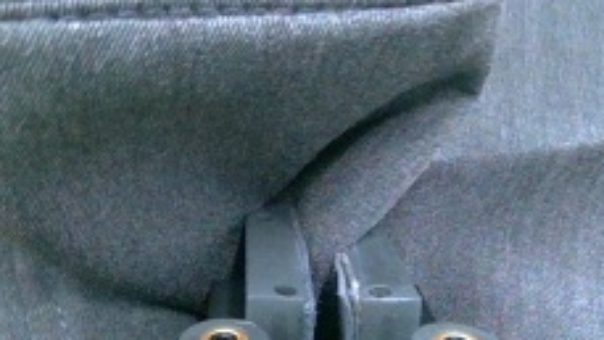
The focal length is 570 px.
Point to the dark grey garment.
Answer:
(98, 109)

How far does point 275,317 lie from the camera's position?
83mm

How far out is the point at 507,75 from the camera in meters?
0.171

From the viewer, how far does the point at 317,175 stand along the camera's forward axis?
110 millimetres

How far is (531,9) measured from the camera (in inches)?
7.34

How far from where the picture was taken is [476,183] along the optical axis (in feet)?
0.449

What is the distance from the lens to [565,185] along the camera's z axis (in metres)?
0.136

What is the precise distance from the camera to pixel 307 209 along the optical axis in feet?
0.357

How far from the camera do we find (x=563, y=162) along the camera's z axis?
5.47 inches
